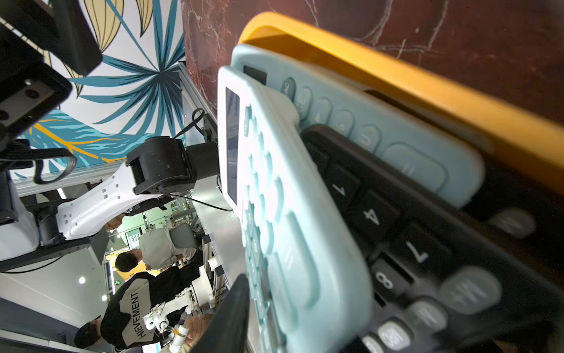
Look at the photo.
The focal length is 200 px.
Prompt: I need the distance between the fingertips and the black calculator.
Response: Around 6.9 cm.

